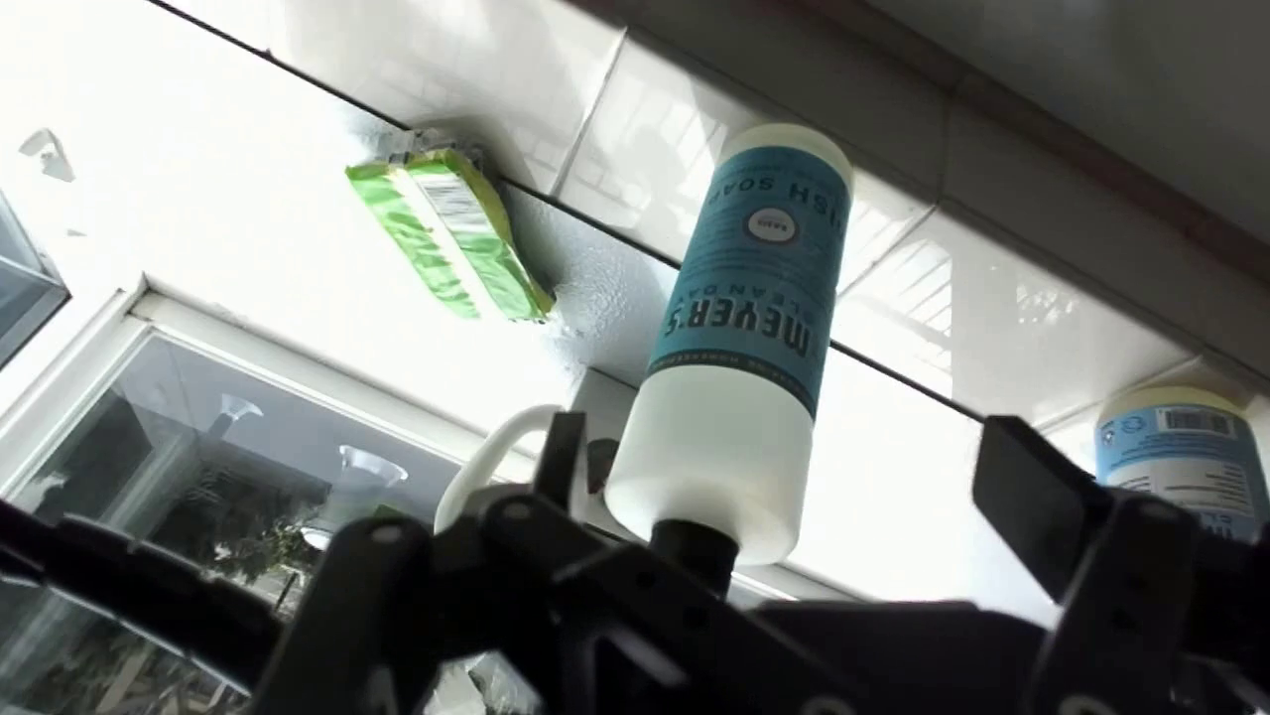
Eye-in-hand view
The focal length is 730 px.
Question: Always grabbing the leftmost remaining item in view, which of the green packet located at <430, 197> or the bottle located at <711, 460> gets picked second?
Answer: The bottle.

Question: Plotting raw top-origin pixel (x, y) centers on a standard y-up chart, which point sits nearer the chart's bottom, the green packet located at <430, 197> or the bottle located at <711, 460>?
Answer: The green packet.

Question: Zoomed in at the top of this image and scrolling down, which of the bottle located at <711, 460> or the green packet located at <430, 197> comes into view first?
Answer: The green packet.

Question: For an arm entering from the left edge of the camera's view, which of the green packet located at <430, 197> or the bottle located at <711, 460> is first in line?
Answer: The green packet.

Question: Is it false that the green packet located at <430, 197> is closer to the camera than the bottle located at <711, 460>?
Answer: Yes.

